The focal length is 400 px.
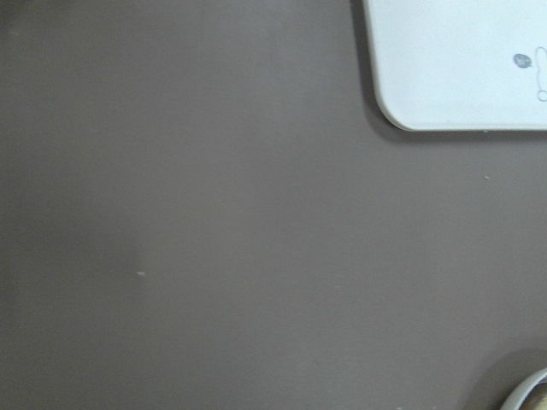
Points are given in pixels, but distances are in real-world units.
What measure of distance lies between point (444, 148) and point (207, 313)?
252mm

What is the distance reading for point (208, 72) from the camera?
0.922 ft

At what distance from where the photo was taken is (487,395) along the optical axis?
1.107 feet

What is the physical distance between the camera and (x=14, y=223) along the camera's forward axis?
22.2 cm

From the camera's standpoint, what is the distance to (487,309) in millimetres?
351

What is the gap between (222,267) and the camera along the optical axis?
265 millimetres

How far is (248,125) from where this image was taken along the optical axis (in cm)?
28.7

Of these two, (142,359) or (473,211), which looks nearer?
(142,359)

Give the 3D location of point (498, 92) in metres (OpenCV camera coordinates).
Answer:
(0.223, -0.114, 0.394)

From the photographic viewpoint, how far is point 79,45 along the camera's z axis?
24.9 cm

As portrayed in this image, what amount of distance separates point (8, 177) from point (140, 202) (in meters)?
0.072

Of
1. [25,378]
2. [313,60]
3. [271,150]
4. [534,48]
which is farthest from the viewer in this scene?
[534,48]

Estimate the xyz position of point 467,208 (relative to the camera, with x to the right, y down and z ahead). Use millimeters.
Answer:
(174, 1, 357)

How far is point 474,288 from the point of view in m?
0.348

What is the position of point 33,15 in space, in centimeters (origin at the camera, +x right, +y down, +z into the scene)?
(-14.6, -11.7, 24.1)

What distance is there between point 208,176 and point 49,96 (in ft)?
0.347

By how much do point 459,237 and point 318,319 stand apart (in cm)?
15.6

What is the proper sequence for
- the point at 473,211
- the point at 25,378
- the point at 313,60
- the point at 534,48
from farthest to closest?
the point at 534,48
the point at 473,211
the point at 313,60
the point at 25,378

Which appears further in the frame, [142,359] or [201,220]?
[201,220]

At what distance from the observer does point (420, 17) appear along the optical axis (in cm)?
36.6

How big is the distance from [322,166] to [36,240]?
0.645ft

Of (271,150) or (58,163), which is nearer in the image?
(58,163)

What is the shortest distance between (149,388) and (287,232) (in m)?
0.133
